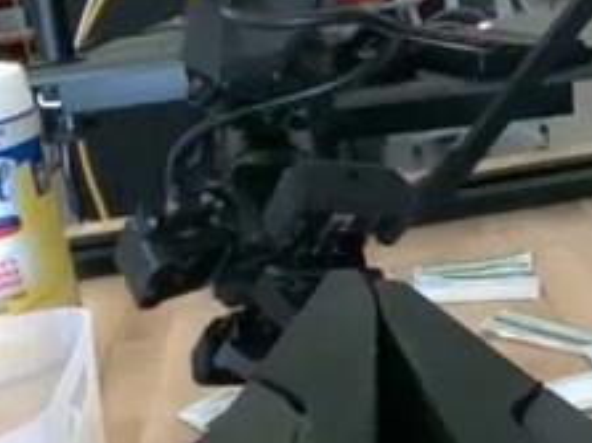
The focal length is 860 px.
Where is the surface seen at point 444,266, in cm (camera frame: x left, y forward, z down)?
(-11.1, 64.7, 3.3)

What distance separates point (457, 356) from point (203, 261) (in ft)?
1.145

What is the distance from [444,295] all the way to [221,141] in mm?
232

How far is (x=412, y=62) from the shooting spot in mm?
1143

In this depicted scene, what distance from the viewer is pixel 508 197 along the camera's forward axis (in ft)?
2.466

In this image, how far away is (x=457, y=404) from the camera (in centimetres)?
7.4

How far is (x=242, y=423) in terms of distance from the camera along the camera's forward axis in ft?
0.227

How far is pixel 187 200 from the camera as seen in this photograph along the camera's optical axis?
0.421m

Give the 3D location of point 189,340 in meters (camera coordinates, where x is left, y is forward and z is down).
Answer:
(0.075, 0.614, 0.083)

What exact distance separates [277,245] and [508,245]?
0.319 meters

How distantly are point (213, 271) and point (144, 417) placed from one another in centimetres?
13.8

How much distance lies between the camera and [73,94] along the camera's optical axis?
3.869ft

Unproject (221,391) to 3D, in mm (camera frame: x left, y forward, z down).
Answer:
(46, 541, 104)

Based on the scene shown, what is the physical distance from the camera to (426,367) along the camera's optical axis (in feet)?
0.268

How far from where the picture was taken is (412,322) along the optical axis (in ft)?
0.304

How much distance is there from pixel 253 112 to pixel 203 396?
198 mm

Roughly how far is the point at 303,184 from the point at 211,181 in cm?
8.5

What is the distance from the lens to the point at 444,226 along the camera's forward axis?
0.724 meters
